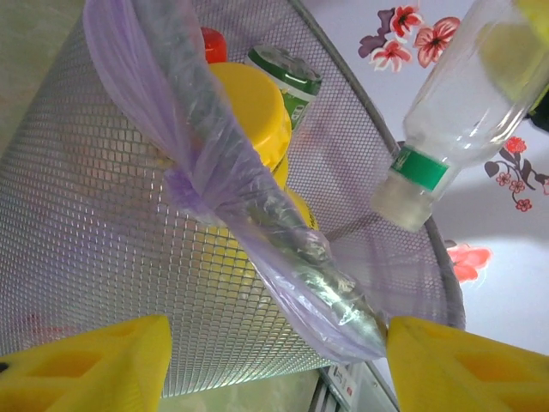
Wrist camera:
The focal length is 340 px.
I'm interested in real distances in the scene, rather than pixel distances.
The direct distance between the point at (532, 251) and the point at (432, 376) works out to 589 mm.
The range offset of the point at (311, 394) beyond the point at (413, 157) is 282 mm.
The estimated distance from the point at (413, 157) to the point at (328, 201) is 109 mm.
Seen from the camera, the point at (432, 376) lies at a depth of 73 mm.
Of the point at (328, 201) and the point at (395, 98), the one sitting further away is the point at (395, 98).
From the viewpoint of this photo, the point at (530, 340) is 574 mm away.
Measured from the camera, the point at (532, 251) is 528 mm away.
